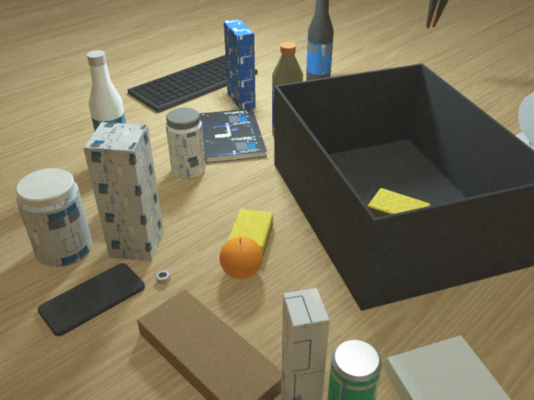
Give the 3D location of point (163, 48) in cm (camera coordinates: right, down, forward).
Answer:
(-28.6, -42.1, 158.4)

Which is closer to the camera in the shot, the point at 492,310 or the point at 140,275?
the point at 492,310

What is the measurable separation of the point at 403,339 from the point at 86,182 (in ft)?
2.130

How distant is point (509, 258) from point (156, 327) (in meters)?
0.531

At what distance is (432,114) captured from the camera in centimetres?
108.6

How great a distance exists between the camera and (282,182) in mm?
1079

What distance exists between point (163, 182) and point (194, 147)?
9.6 centimetres

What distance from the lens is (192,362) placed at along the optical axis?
719 millimetres

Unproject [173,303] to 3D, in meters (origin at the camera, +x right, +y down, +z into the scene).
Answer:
(-0.131, 0.145, 0.797)

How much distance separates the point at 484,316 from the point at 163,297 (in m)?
0.467

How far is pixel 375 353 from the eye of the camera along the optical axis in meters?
0.603

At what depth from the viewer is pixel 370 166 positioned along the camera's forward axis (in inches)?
43.86

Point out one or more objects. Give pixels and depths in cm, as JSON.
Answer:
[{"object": "box", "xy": [209, 352], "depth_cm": 73.2}, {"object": "keyboard", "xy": [183, 85], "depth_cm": 136.6}]

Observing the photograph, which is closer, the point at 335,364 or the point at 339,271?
the point at 335,364

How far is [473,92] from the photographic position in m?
1.367

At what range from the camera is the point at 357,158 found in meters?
1.135

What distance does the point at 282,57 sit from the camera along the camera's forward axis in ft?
3.625

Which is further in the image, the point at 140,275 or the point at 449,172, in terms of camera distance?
the point at 449,172
